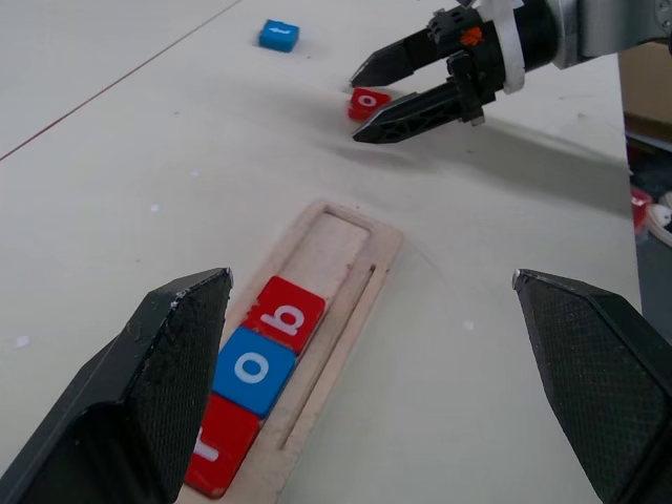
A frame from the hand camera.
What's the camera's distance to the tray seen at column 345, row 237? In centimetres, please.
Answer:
24.0
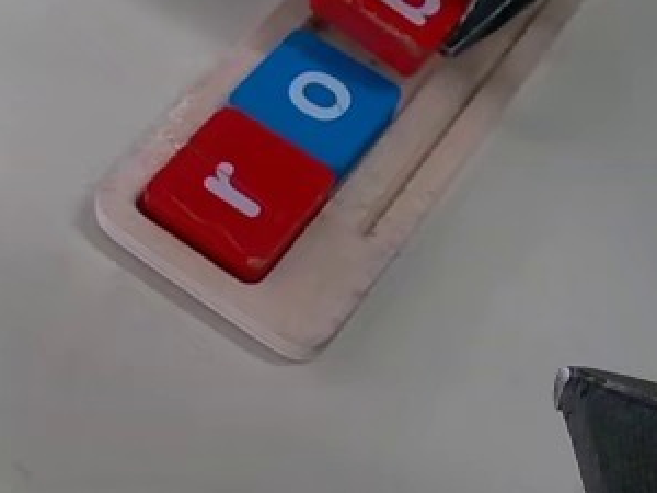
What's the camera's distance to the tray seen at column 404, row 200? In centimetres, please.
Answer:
20.0
